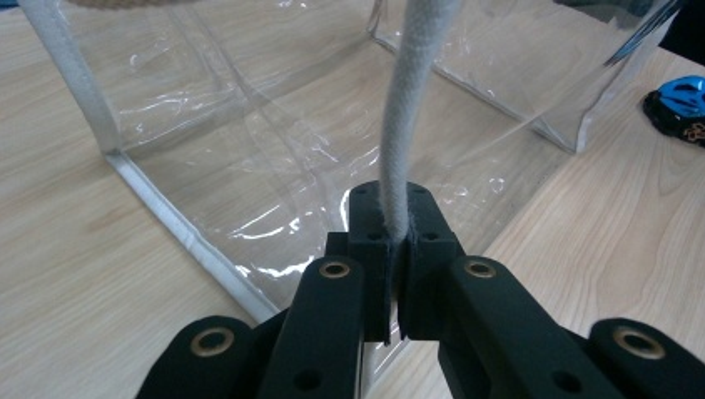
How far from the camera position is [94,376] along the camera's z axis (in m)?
0.153

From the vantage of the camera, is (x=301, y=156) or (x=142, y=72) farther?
(x=142, y=72)

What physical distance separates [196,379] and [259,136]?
21.4cm

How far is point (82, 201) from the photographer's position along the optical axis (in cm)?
20.3

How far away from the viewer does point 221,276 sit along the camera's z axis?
7.30 inches

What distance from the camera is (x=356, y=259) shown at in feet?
0.267

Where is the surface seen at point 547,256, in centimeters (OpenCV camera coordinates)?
(11.5, 3.4, 21.3)

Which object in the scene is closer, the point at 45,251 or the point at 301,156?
the point at 45,251

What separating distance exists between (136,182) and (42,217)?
4.8 centimetres

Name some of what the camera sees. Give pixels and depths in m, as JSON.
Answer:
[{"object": "white strap", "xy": [405, 117], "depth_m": 0.074}]

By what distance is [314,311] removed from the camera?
62 millimetres

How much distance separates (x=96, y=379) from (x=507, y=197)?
0.239 meters

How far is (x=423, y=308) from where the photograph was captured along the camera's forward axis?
8.2 centimetres

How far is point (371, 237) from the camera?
0.276ft

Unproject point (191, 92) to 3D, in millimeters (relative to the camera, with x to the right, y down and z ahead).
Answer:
(-120, -80, 270)

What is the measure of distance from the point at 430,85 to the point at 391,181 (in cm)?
24.7

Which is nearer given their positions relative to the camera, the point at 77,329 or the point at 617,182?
the point at 77,329

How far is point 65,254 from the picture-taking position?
0.184 meters
